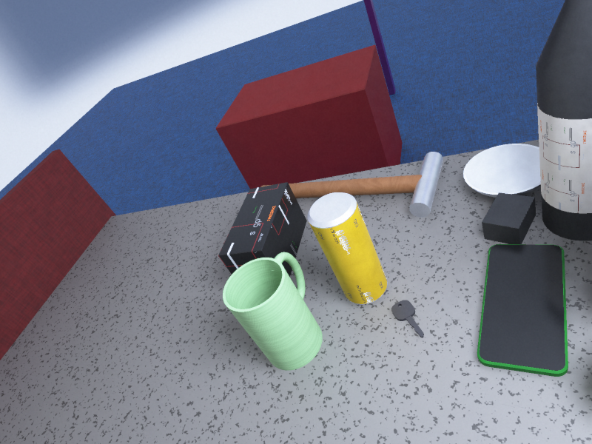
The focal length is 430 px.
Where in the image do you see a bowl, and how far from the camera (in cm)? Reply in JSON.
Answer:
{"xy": [505, 170], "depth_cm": 56.4}

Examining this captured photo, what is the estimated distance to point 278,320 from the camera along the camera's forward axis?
0.420m

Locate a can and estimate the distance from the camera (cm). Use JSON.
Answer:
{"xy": [348, 247], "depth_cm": 43.5}

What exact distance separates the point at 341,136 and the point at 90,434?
1.467m

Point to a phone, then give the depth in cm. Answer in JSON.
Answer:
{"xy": [525, 310], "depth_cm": 40.9}

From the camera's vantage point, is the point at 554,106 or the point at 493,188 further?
the point at 493,188

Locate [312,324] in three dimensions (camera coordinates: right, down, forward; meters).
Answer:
(0.018, 0.112, 0.465)

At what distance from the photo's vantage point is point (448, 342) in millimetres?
424

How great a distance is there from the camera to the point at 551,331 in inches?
15.14

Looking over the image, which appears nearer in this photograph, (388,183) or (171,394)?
(171,394)

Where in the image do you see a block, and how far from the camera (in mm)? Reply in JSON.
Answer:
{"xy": [509, 218], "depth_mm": 471}

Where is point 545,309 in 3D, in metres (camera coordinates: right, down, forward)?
(0.235, 0.083, 0.402)

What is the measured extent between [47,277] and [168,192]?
2.111m

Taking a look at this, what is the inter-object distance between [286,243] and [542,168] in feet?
1.031

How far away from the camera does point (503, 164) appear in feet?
1.873

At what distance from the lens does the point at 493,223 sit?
0.475 m

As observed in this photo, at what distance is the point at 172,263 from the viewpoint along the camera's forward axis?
71.2 centimetres

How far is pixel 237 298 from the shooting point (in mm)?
458

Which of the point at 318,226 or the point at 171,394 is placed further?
the point at 171,394

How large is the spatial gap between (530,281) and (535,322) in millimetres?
48

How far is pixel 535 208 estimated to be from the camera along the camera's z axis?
0.490 m
